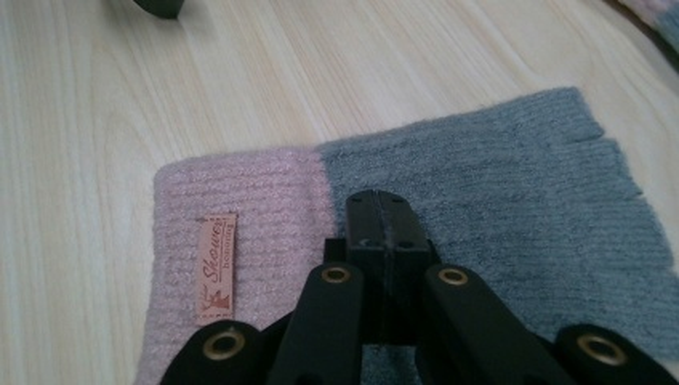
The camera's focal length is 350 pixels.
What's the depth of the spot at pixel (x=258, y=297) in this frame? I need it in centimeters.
11
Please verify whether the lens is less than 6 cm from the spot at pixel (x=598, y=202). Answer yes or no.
No.
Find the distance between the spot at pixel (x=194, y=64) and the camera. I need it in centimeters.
15
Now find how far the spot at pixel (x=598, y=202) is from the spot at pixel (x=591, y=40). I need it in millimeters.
71
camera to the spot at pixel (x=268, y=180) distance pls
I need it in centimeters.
13
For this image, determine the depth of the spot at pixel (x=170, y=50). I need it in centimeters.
15
